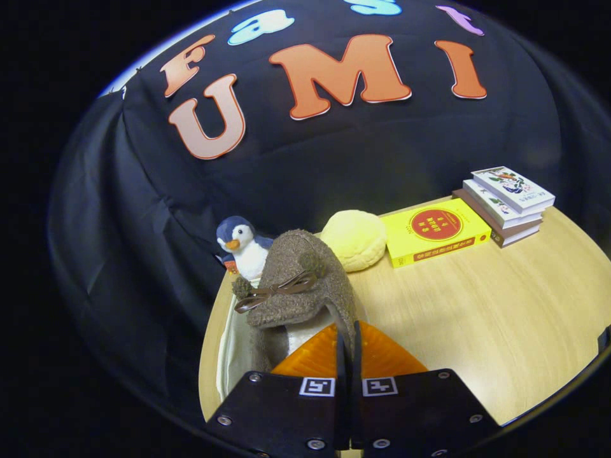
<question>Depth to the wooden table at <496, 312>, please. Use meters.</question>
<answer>0.224 meters</answer>
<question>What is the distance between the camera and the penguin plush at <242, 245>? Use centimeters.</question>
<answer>51.8 centimeters</answer>
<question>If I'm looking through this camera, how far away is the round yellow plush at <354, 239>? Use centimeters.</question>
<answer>41.5 centimeters</answer>
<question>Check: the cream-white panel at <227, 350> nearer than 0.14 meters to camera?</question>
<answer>No</answer>
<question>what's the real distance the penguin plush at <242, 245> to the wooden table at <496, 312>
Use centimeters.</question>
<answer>58.7 centimeters</answer>
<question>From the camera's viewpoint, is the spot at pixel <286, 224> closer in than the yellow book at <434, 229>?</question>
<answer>No</answer>
